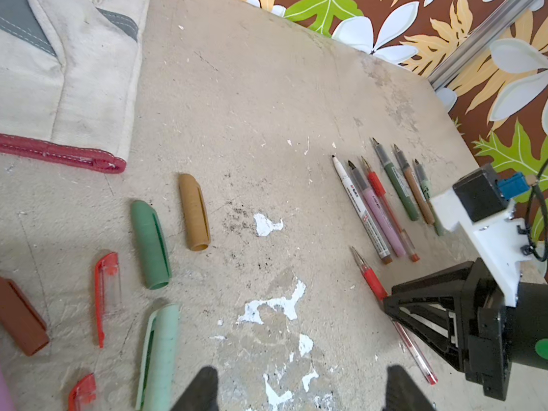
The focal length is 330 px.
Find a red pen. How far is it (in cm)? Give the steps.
Location: (371, 175)
Opposite edges: (362, 156), (415, 261)
Span in the image = √((415 - 362)² + (261 - 156)²) = 118 px
Actual span ≈ 13.6 cm
Depth = focal length · actual span / span in the image = 330 · 13.6 / 118 = 38.0 cm
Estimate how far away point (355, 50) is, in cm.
59.8
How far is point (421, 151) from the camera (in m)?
0.547
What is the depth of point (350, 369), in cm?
26.9
